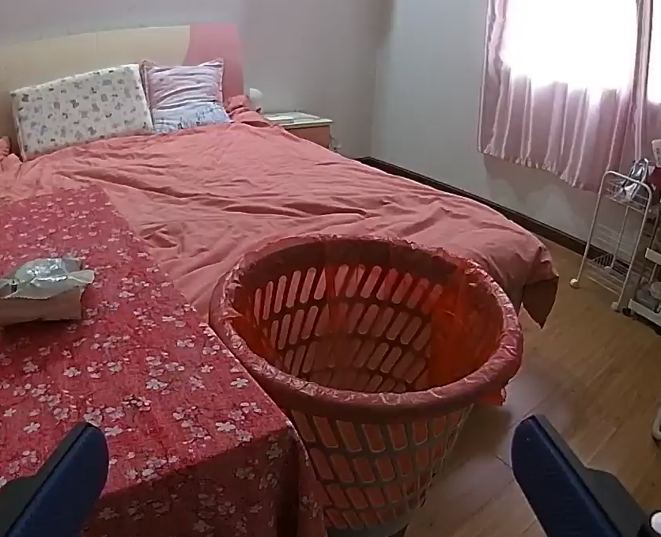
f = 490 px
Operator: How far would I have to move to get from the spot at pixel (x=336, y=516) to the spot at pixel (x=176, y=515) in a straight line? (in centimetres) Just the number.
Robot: 18.9
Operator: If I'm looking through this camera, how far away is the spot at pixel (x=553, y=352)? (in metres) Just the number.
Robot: 1.531
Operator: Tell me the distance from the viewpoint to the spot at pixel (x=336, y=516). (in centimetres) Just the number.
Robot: 38.3
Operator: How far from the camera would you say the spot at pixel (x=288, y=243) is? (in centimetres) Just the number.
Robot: 51.1
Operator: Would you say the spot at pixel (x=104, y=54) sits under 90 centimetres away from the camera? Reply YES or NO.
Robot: NO
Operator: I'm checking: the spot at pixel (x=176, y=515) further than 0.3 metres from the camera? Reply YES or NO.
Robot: NO
